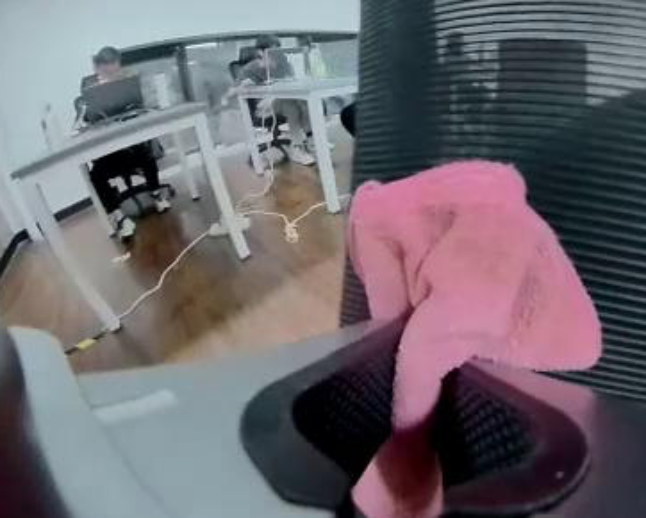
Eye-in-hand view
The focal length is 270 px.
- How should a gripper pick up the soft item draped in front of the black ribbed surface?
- Pinch a raised fold firmly and lift slowly so it doesn't slip or snag.
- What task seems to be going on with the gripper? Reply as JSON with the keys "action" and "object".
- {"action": "handling", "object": "pink cloth"}
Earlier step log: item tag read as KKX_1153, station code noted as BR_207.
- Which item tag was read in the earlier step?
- KKX_1153
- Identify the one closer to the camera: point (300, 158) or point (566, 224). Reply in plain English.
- Of point (300, 158) and point (566, 224), the shallower in depth is point (566, 224).
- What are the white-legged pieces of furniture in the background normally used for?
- Working at, as desks
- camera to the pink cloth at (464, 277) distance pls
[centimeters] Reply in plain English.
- In camera coordinates, the pink cloth at (464, 277) has a depth of 8.6 centimetres.
